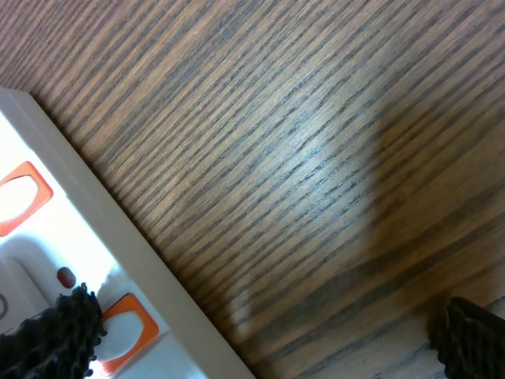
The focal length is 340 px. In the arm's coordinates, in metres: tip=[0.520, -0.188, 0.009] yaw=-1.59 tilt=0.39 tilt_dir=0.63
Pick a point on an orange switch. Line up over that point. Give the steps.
Orange switch: pixel (124, 322)
Going straight down, the gripper lands at: (290, 288)
Error right in the image: about -0.046 m
Error up in the image: about -0.007 m
Image right, in the arm's axes = (cos(yaw), sin(yaw)) = (cos(-1.59), sin(-1.59)) = (-0.019, -1.000)
Image up, in the arm's axes = (-sin(yaw), cos(yaw)) = (1.000, -0.019)
Move = error right * image right + error up * image up = -0.046 * (-0.019, -1.000) + (-0.007) * (1.000, -0.019) = (-0.006, 0.046) m
Target = tip + move = (0.520, -0.188) + (-0.006, 0.046) = (0.514, -0.142) m
Length of the move = sqrt((-0.006)^2 + 0.046^2) = 0.046 m
Lined up before the move (within 0.02 m)? 0.046 >= 0.02, so no
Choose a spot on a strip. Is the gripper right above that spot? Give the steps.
Strip: pixel (7, 232)
Going straight down, the gripper lands at: (290, 288)
Error right in the image: about -0.086 m
Error up in the image: about 0.019 m
Image right, in the arm's axes = (cos(yaw), sin(yaw)) = (cos(-1.59), sin(-1.59)) = (-0.019, -1.000)
Image up, in the arm's axes = (-sin(yaw), cos(yaw)) = (1.000, -0.019)
Move = error right * image right + error up * image up = -0.086 * (-0.019, -1.000) + 0.019 * (1.000, -0.019) = (0.021, 0.086) m
Target = tip + move = (0.520, -0.188) + (0.021, 0.086) = (0.541, -0.102) m
Length of the move = sqrt(0.021^2 + 0.086^2) = 0.089 m
Lined up (within 0.02 m)? 0.089 >= 0.02, so no
